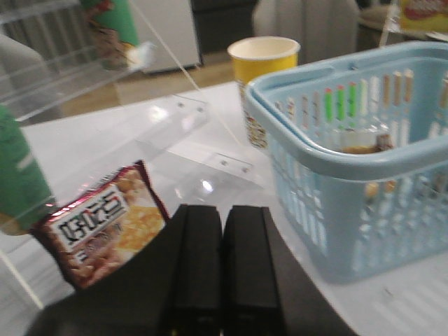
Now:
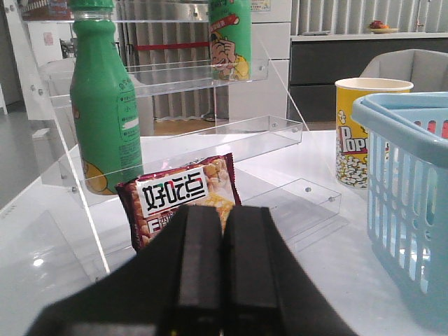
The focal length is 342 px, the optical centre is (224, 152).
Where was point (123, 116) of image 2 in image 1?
[14, 157]
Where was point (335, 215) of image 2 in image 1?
[251, 183]
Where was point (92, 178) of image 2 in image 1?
[1, 226]
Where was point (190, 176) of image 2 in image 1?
[104, 198]
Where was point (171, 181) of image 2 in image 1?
[87, 209]
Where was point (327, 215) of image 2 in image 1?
[245, 185]
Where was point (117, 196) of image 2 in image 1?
[33, 236]
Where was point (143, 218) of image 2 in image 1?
[68, 253]
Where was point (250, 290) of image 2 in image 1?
on the gripper
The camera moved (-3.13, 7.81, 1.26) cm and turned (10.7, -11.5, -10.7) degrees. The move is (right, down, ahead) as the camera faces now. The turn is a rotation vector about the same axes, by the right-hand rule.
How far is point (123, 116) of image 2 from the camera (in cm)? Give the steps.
Match in image 1: (14, 157)
Lens distortion: small
Corrected for the turn = (14, 157) rotated by (-10.7, 11.5, 10.7) degrees = (94, 188)
Shift in y = 188 − 116 = 72 px
Pixels from centre = 188 − 152 = 36 px
Depth = (focal length × move down − pixels from centre × move ahead) / shift = (342 × 7.81 − 36 × 1.26) / 72 = (2671.02 − 45.36) / 72 = 2625.66 / 72 = 36.5 cm
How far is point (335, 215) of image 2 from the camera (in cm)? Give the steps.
Match in image 1: (251, 183)
Lens distortion: small
Corrected for the turn = (251, 183) rotated by (-10.7, 11.5, 10.7) degrees = (311, 263)
Shift in y = 263 − 215 = 48 px
Pixels from centre = 263 − 152 = 111 px
Depth = (focal length × move down − pixels from centre × move ahead) / shift = (342 × 7.81 − 111 × 1.26) / 48 = (2671.02 − 139.86) / 48 = 2531.16 / 48 = 52.7 cm
